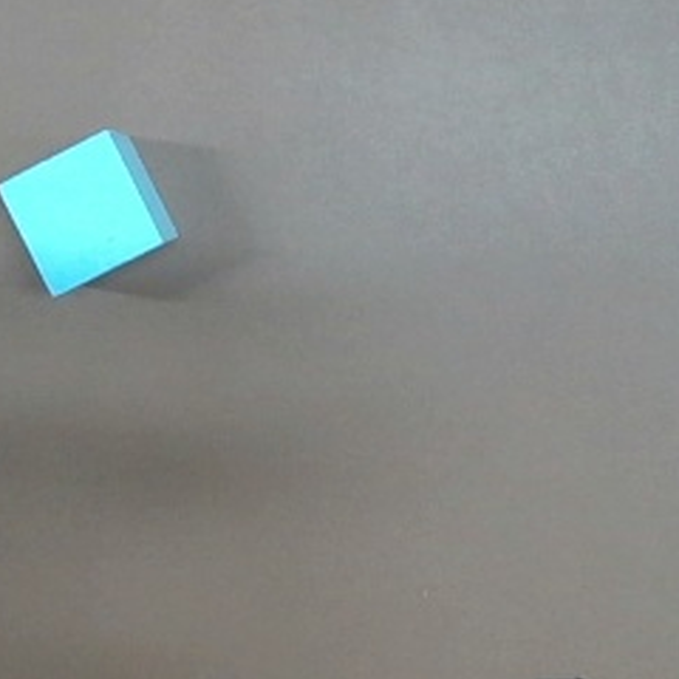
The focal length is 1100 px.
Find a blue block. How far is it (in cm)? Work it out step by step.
Pixel: (89, 210)
Edges: (24, 243), (151, 179)
Apparent span = sqrt((151 - 24)**2 + (243 - 179)**2) = 142 px
Real span ~ 6.6 cm
Distance = focal length * real span / apparent span = 1100 * 6.6 / 142 = 51.1 cm
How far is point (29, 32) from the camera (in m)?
0.564
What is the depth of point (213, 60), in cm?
56.1
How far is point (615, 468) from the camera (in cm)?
57.2
